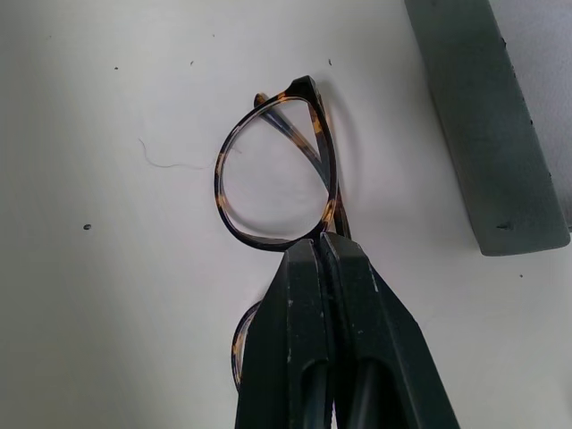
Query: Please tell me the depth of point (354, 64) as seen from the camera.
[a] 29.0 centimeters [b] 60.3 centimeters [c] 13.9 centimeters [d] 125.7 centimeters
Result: [c]
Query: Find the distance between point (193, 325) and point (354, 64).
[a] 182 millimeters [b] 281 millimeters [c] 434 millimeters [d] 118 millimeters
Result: [d]
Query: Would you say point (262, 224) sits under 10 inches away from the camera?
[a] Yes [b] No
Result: [a]
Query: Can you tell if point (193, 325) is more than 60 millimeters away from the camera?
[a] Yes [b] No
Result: [a]
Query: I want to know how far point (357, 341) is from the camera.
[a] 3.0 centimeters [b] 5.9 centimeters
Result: [b]
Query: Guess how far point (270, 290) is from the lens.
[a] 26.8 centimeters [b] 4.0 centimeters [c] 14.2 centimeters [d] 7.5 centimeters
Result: [d]
